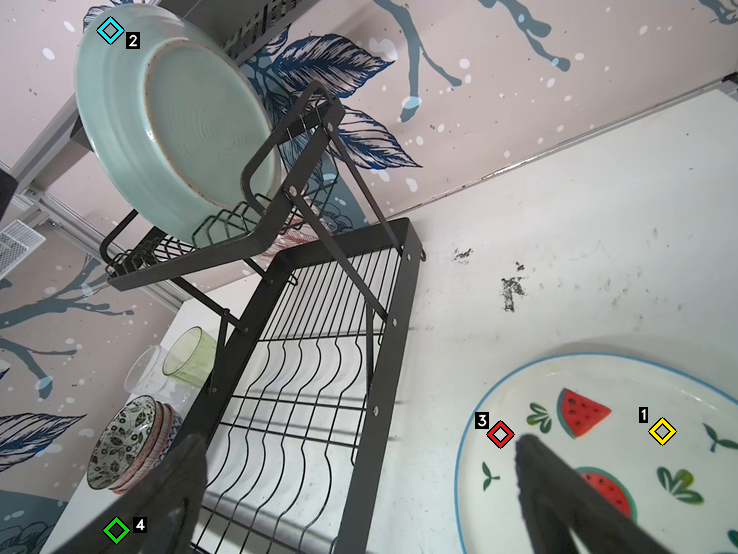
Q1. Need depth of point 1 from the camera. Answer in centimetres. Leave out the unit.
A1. 22.2

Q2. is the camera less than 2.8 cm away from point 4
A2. No.

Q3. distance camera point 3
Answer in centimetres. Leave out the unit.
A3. 26.9

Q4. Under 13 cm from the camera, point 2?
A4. No.

